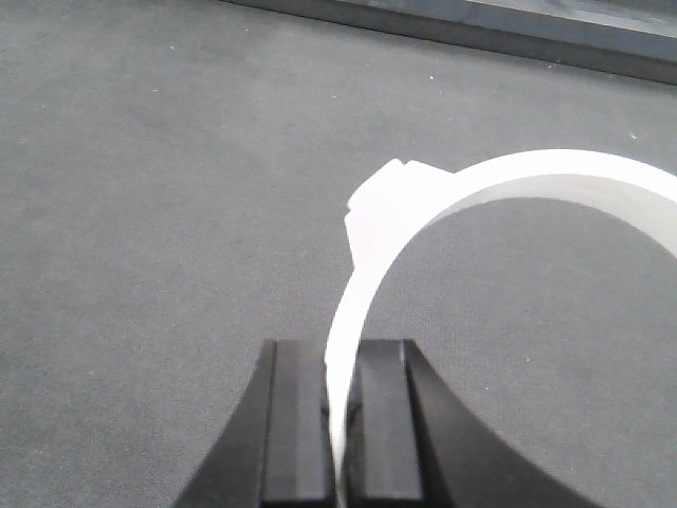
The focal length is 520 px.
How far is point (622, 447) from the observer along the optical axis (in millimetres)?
445

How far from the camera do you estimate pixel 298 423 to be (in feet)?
0.292

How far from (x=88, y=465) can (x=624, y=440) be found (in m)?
0.432

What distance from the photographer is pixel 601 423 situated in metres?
0.457

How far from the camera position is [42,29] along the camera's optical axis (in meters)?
0.810

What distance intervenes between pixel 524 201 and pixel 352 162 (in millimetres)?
214

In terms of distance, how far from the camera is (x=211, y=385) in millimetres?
450

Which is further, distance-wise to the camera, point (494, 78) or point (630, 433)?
point (494, 78)

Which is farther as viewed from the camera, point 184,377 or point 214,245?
point 214,245

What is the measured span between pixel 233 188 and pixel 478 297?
0.300 metres

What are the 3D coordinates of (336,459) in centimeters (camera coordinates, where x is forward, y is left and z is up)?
(8.9, 0.0, -3.8)

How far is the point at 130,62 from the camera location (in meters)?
0.765

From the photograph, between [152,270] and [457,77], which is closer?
[152,270]

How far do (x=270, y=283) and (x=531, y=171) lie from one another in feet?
1.398

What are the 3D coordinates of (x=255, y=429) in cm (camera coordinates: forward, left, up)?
(8.8, 1.3, -3.2)

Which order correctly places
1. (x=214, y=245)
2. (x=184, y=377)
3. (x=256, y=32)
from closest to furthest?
(x=184, y=377)
(x=214, y=245)
(x=256, y=32)

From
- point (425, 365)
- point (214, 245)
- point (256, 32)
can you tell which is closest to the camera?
point (425, 365)

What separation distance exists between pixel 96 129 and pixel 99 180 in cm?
9.4

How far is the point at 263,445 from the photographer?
0.275 ft

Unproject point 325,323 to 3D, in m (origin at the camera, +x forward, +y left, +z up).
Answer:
(0.502, 0.011, -0.084)

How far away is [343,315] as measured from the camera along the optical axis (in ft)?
0.353

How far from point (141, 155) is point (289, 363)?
0.593 m

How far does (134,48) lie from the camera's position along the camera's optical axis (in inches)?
31.20
